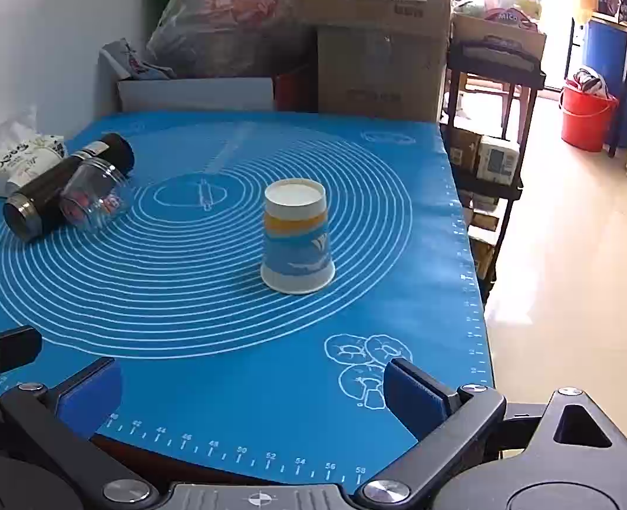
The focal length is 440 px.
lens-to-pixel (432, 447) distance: 7 centimeters
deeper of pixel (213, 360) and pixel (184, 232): pixel (184, 232)
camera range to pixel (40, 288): 39 centimeters
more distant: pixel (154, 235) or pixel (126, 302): pixel (154, 235)
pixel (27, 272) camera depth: 41 centimeters
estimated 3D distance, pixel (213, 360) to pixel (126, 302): 11 centimeters
